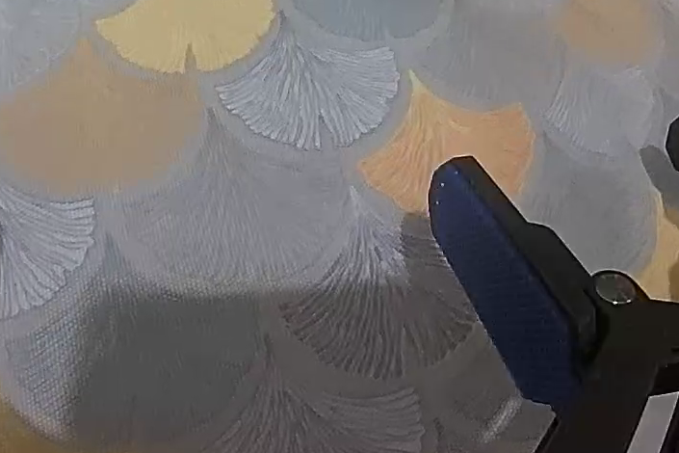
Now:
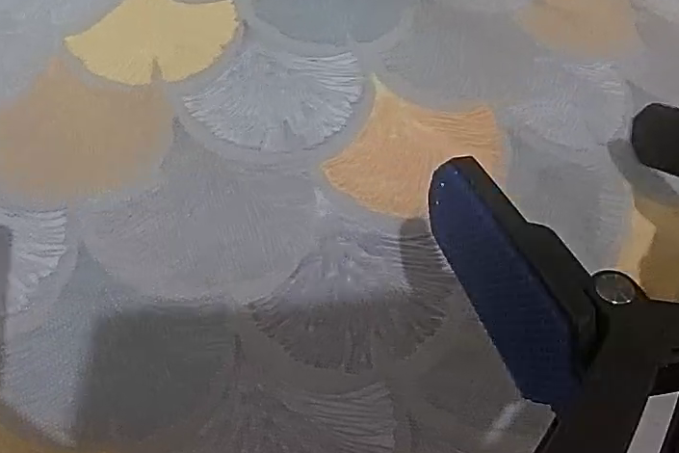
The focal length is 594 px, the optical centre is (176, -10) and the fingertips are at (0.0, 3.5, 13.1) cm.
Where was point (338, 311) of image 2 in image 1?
[370, 314]
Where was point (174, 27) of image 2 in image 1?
[209, 15]
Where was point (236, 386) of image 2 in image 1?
[264, 390]
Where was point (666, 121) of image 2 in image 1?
out of view
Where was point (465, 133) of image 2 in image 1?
[499, 135]
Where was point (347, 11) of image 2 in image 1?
[384, 5]
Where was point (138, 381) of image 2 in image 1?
[161, 381]
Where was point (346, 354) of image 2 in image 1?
[376, 358]
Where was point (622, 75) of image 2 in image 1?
[652, 82]
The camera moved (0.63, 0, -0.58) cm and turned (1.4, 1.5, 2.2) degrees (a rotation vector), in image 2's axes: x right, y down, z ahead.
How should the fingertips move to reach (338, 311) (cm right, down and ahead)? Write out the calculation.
Match in image 1: (370, 314)
Lens distortion: too large to triangulate
Depth by eye ≈ 12.4 cm
Right of the camera ≈ 3.9 cm
Down from the camera ≈ 7.7 cm
Offset = (right, down, depth) - fingertips = (3.9, 7.7, 12.4) - (0.0, 3.5, 13.1) = (3.9, 4.2, -0.7) cm
If I closed now, would that point be between the fingertips? no
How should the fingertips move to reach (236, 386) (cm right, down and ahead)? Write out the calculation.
Match in image 1: (264, 390)
Lens distortion: too large to triangulate
Depth by eye ≈ 11.2 cm
Right of the camera ≈ 1.3 cm
Down from the camera ≈ 9.0 cm
Offset = (right, down, depth) - fingertips = (1.3, 9.0, 11.2) - (0.0, 3.5, 13.1) = (1.3, 5.5, -1.9) cm
If I closed now, would that point be between the fingertips? no
